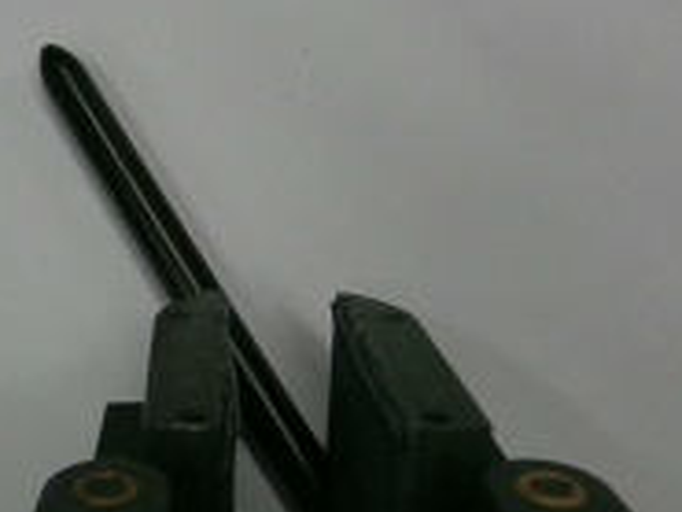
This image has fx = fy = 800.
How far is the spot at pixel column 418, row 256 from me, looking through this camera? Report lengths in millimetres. 124 mm
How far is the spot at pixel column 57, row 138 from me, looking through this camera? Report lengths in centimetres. 12.3 cm
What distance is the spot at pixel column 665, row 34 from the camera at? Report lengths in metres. 0.147 m
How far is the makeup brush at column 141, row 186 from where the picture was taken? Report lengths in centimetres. 12.0 cm
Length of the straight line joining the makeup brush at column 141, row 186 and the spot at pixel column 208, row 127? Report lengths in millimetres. 16 mm
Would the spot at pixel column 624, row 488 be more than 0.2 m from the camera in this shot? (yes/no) no
